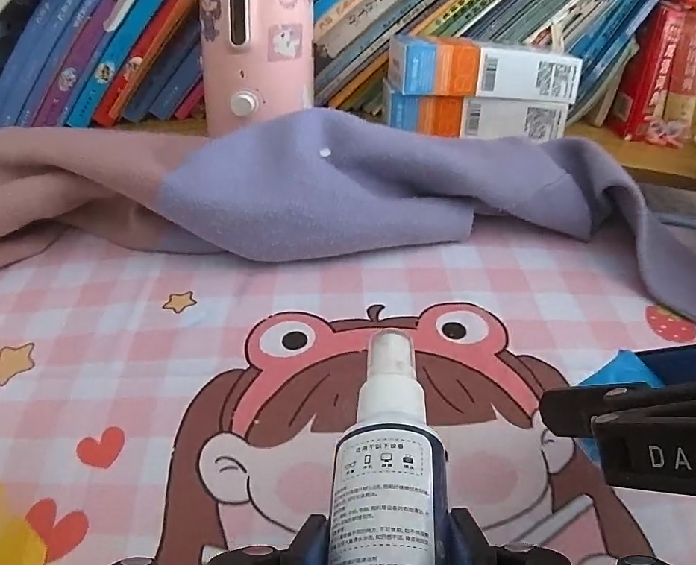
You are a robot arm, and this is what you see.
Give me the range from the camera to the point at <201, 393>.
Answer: ~26.0 centimeters.
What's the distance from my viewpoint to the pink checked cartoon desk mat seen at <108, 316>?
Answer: ~31.0 centimeters.
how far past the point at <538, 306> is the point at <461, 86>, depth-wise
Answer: ~7.8 centimeters.
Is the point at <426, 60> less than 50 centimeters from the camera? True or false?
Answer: True.
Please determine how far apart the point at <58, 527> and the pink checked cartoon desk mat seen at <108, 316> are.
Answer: ~14.1 centimeters.
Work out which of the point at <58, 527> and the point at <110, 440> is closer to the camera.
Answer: The point at <58, 527>.
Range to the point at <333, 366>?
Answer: ~27.6 centimeters.
